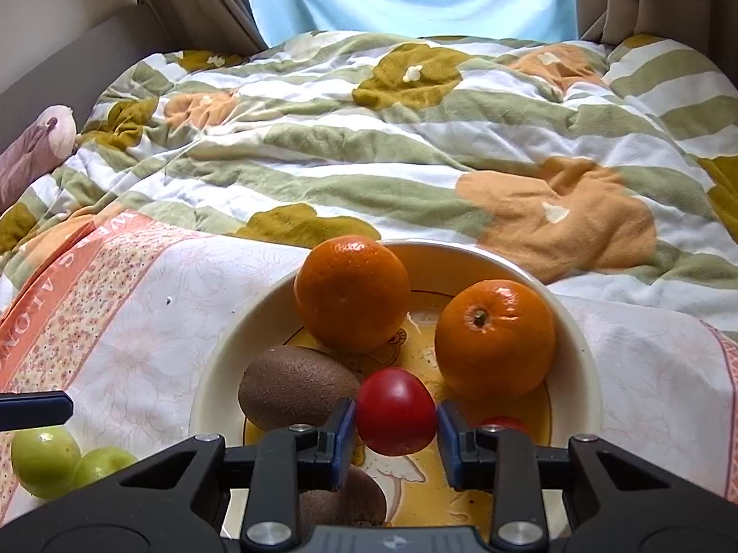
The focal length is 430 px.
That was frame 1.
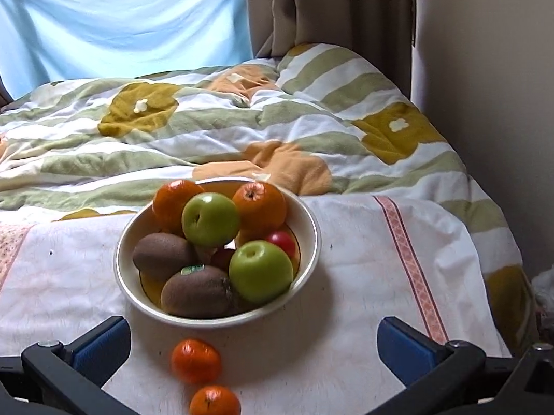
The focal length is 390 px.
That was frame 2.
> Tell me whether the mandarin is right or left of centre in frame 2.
Left.
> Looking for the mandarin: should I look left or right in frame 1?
Right.
